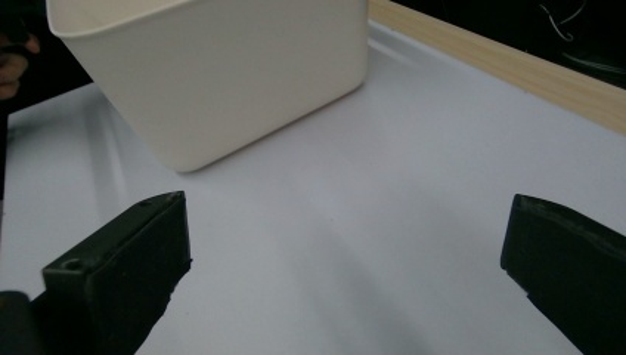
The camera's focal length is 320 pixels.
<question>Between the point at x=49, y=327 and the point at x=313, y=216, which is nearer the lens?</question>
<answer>The point at x=49, y=327.</answer>
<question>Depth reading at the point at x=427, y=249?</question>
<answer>Roughly 23.0 cm from the viewpoint.</answer>
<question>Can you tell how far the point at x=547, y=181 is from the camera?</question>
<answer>Looks like 25.1 cm.</answer>
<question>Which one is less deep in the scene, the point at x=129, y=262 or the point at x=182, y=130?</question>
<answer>That would be the point at x=129, y=262.</answer>
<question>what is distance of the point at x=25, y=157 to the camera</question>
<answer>I'd estimate 37.3 cm.</answer>
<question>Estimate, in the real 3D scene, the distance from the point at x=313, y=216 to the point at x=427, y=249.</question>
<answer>Close to 9.0 cm.</answer>
